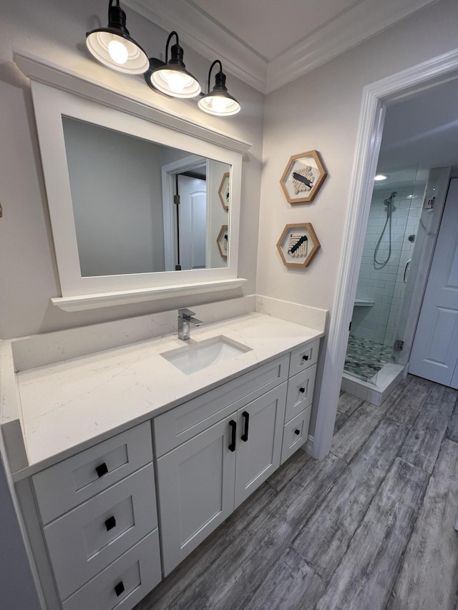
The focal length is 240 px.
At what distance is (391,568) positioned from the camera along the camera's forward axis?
1.07 metres

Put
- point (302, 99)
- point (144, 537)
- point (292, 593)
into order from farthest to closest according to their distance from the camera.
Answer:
1. point (302, 99)
2. point (292, 593)
3. point (144, 537)

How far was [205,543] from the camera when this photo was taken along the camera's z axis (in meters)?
1.15

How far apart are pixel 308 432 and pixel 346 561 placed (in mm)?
611

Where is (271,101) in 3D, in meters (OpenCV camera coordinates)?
(0.26, -1.26, 1.52)

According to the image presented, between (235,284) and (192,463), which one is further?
(235,284)

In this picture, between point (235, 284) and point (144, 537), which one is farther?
point (235, 284)

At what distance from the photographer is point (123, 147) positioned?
1.07 m

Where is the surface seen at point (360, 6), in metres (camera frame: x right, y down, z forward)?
(0.56, -1.28, 1.04)

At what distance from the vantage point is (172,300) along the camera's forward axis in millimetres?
1374

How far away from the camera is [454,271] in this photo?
2.26m

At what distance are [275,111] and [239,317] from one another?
51.4 inches

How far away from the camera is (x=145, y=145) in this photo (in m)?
1.12

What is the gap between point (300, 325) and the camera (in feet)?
5.08

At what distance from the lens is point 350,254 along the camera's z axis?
4.21ft

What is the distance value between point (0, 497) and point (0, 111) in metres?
1.10

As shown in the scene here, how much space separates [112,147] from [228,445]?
1370 mm

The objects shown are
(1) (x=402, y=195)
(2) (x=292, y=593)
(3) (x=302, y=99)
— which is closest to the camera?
(2) (x=292, y=593)

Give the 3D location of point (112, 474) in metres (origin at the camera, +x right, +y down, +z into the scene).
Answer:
(-0.34, 0.49, 0.71)

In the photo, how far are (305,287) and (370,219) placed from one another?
2.13 metres

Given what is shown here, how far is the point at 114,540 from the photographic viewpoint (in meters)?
0.75

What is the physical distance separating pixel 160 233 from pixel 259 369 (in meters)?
0.84

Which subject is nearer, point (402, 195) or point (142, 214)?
point (142, 214)
